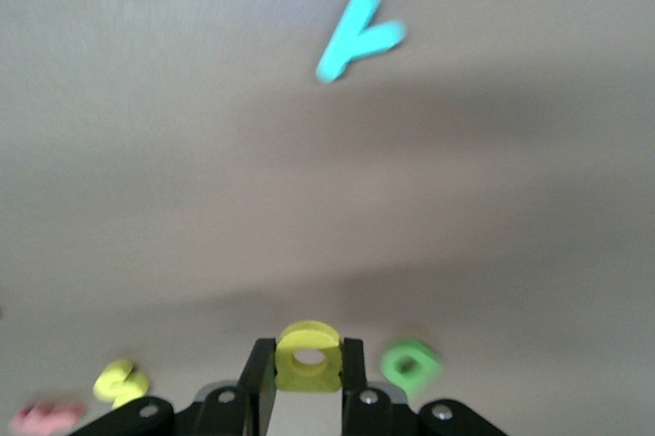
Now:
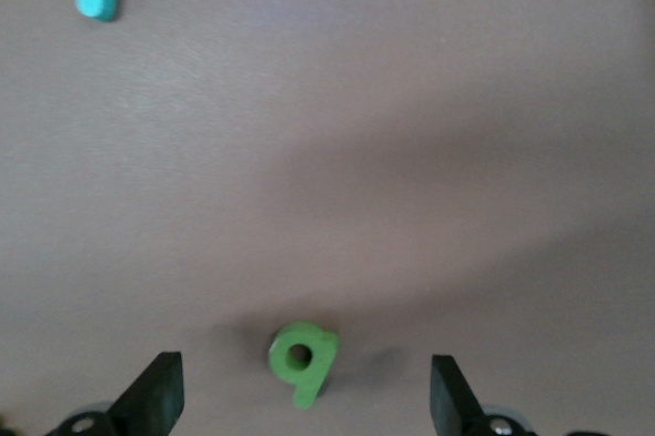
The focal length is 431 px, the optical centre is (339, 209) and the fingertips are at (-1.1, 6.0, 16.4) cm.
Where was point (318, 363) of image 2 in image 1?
[423, 371]
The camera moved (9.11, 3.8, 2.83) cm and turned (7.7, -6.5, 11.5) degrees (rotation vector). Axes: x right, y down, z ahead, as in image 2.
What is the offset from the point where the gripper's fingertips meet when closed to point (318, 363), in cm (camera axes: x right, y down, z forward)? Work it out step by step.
Match in image 1: (423, 371)
Lens distortion: small
With the camera's turn undone = (423, 371) rotated by (-7.7, 6.5, -11.5) degrees = (522, 420)
Shift in x = 522 - 318 = 204 px
Pixels from centre = 522 - 339 = 183 px
Depth = (focal length · move right - pixels from centre · move ahead) / shift = (431 · 9.11 - 183 · 2.83) / 204 = (3926.41 - 517.89) / 204 = 3408.52 / 204 = 16.7 cm
Right of the camera = (x - centre x) · depth / focal length = (318 - 339) · 16.7 / 431 = -0.8 cm
Down from the camera = (y - centre y) · depth / focal length = (363 - 209) · 16.7 / 431 = 6.0 cm
From the fingertips = (right, down, depth) - fingertips = (-0.8, 6.0, 16.7) - (-1.1, 6.0, 16.4) = (0.3, 0.0, 0.3) cm
Between the fingers? yes
